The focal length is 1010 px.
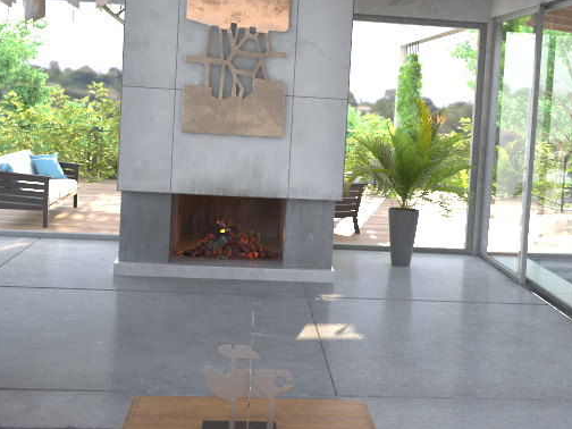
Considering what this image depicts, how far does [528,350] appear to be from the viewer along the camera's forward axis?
7.13m

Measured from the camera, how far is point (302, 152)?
9.27 m

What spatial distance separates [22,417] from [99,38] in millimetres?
6603

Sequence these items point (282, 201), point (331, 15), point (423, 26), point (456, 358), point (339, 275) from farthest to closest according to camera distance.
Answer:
point (423, 26), point (282, 201), point (339, 275), point (331, 15), point (456, 358)

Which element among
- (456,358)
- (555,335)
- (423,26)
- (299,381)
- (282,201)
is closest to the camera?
(299,381)

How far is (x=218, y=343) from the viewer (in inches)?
275

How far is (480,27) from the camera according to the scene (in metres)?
11.3

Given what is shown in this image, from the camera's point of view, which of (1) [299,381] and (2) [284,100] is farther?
(2) [284,100]

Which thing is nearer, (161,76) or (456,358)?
(456,358)

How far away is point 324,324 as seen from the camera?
7704 mm

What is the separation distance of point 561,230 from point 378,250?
304 centimetres

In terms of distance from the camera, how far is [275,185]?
30.5 feet

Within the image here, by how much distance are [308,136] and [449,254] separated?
120 inches

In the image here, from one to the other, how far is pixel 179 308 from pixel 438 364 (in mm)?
2334

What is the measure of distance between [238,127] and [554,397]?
4238 millimetres

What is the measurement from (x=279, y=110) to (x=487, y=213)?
326cm

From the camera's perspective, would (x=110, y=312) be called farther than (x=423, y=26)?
No

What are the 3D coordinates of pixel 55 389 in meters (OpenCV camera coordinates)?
(-1.28, 0.98, 5.82)

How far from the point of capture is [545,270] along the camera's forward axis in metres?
9.28

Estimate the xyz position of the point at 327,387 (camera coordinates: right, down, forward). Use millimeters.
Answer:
(250, 1026, 6033)

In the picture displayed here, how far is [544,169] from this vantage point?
30.9ft

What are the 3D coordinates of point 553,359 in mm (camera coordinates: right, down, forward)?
(1854, 1006, 6904)

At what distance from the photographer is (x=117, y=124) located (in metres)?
11.3
